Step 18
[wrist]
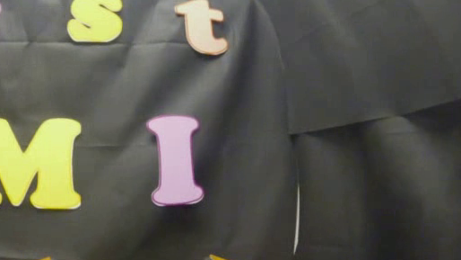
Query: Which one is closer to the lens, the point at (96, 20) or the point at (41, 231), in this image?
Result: point at (41, 231)
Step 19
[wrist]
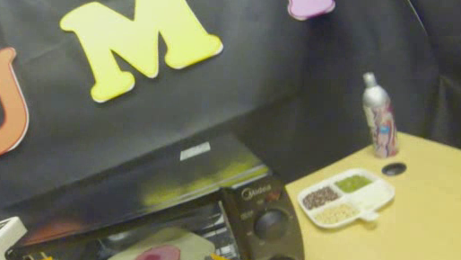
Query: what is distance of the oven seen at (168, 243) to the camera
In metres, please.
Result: 0.440
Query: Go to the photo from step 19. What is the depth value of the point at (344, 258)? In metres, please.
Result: 0.365
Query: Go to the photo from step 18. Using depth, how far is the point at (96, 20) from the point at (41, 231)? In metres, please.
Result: 0.808
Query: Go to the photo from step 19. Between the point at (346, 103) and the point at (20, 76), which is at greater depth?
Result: point at (346, 103)
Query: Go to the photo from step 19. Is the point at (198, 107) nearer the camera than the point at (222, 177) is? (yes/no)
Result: no
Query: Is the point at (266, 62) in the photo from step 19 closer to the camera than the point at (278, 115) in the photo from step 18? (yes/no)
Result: yes
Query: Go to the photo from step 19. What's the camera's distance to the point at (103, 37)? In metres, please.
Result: 0.627
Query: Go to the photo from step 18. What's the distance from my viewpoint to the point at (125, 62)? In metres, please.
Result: 0.865
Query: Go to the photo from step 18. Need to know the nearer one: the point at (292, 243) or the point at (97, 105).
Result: point at (97, 105)
